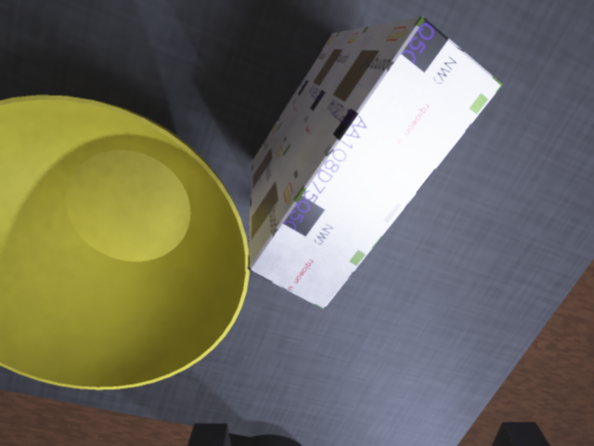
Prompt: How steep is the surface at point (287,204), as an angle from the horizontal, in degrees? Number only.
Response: 89

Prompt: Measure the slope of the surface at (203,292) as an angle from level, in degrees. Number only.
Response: 62

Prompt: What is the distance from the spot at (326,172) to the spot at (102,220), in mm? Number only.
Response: 206

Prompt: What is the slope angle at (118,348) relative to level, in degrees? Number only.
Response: 66

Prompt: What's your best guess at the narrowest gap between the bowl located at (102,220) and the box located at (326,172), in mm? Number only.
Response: 8

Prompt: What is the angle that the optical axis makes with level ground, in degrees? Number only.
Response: 66

